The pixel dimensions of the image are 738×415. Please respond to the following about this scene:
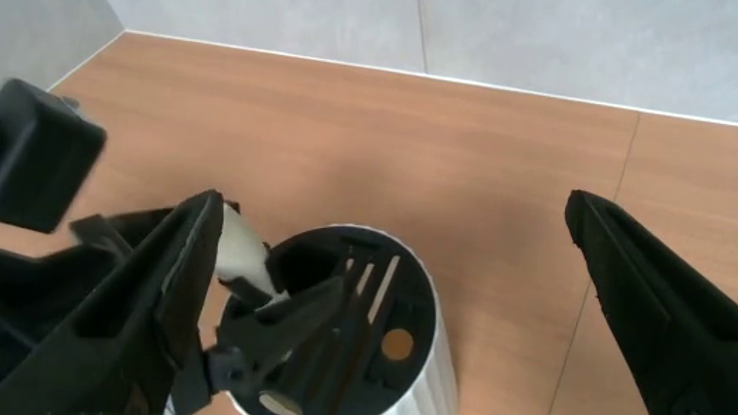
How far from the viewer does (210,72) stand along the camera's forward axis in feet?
2.928

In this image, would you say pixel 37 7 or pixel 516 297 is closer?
pixel 516 297

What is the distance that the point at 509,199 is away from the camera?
0.561 metres

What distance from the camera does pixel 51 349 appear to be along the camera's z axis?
0.070 meters

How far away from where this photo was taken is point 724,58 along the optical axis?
1.703ft

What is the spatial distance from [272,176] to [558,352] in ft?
1.434

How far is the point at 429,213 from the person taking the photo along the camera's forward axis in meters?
0.573

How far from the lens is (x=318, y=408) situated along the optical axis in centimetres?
25.5

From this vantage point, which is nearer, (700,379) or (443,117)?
(700,379)

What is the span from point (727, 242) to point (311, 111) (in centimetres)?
57.2

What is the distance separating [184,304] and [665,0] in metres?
0.599

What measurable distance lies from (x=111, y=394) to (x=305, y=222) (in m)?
0.530

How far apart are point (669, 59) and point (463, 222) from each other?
313mm

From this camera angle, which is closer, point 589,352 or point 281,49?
point 589,352

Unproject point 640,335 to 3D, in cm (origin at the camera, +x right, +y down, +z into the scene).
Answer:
(5.4, 2.6, 9.1)

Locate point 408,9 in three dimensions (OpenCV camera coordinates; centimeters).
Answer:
(5.6, -28.3, 65.7)

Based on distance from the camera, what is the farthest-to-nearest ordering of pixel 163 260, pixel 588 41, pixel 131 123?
pixel 131 123 → pixel 588 41 → pixel 163 260

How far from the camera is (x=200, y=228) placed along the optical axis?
103 millimetres

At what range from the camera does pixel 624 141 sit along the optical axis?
58.1cm

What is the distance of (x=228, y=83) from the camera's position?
33.60 inches

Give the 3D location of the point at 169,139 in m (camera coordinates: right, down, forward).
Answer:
(-0.341, -0.115, 0.779)

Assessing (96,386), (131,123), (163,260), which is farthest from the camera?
(131,123)

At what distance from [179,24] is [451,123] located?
0.629 meters
